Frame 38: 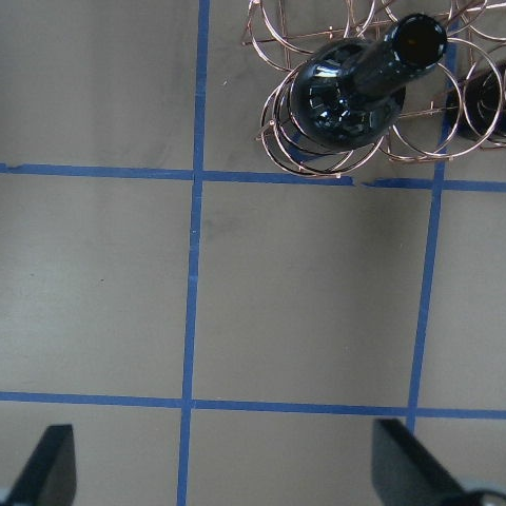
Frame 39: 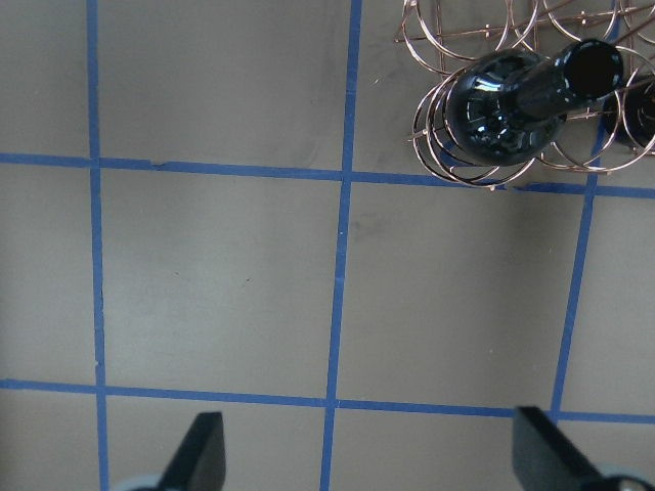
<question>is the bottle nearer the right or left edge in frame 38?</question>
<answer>right</answer>
